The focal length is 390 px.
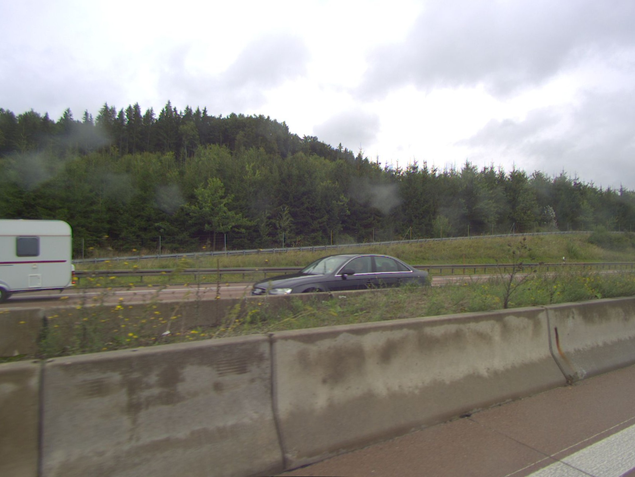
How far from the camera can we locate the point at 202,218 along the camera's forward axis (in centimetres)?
3675

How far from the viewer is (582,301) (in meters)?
5.18

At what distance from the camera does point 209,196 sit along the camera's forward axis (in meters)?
34.4

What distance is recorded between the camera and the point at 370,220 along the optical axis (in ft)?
155

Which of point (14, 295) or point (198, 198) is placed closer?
point (14, 295)

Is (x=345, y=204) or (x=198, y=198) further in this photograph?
(x=345, y=204)

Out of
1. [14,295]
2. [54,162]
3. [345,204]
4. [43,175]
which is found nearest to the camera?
[14,295]

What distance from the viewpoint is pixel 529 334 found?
14.6 ft

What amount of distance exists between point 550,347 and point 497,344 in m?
0.99

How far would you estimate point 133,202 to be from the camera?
131ft

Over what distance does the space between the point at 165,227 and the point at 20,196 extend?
423 inches

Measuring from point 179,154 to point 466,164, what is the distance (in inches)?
1610

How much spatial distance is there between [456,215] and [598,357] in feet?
173

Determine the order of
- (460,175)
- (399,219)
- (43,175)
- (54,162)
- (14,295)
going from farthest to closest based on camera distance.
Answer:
(460,175)
(399,219)
(54,162)
(43,175)
(14,295)

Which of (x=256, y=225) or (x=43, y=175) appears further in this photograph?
(x=256, y=225)

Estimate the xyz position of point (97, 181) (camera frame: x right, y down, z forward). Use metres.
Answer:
(-21.43, -5.35, 37.25)

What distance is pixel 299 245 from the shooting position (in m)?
34.4

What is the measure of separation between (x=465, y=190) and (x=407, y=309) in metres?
58.1

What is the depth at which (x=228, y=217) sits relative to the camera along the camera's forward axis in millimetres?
36446

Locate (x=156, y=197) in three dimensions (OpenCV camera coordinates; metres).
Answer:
(-14.92, -3.63, 35.74)

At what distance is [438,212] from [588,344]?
50222 millimetres

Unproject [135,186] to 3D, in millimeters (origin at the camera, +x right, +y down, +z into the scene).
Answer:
(-17386, -4729, 36677)

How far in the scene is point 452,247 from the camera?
40.2 meters
